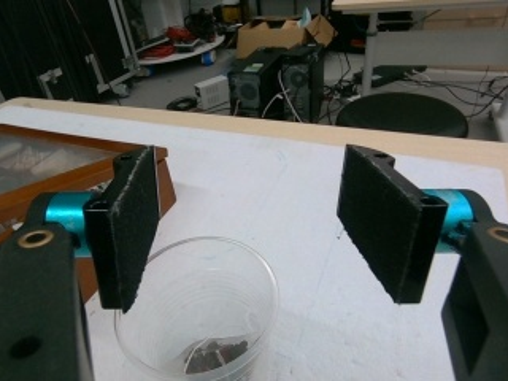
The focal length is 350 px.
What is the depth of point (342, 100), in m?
1.891
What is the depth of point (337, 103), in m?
1.888
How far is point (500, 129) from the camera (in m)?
1.446
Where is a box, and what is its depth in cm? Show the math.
Pixel: (265, 32)
Edges: (239, 40), (330, 26)
Size in pixels = √((330 - 239)² + (40 - 26)²) = 92 px
Real size ≈ 64.1 cm
Depth = focal length · real size / size in pixels = 350 · 64.1 / 92 = 243.9 cm
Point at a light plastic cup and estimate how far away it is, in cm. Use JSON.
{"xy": [203, 308], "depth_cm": 18.5}
